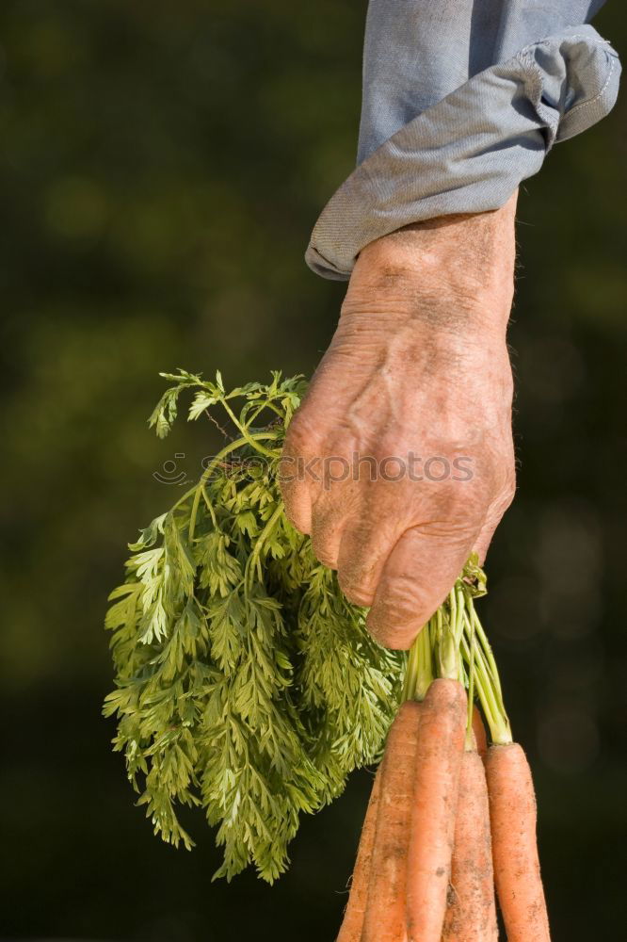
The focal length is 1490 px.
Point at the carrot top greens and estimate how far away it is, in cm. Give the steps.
Position in the image: (258, 649)
Opposite edges: (217, 374), (284, 868)
Apparent size = √((284 − 217)² + (868 − 374)²) = 499 px
True size ≈ 24.6 cm
Depth = focal length × true size / apparent size = 1490 × 24.6 / 499 = 73.5 cm
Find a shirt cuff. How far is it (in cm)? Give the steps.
Position in the image: (469, 144)
Opposite edges: (305, 257), (613, 51)
Apparent size = √((613 − 305)² + (257 − 51)²) = 371 px
True size ≈ 15.1 cm
Depth = focal length × true size / apparent size = 1490 × 15.1 / 371 = 60.6 cm
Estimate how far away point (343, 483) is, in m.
0.607
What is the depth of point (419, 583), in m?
0.612
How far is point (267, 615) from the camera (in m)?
0.732
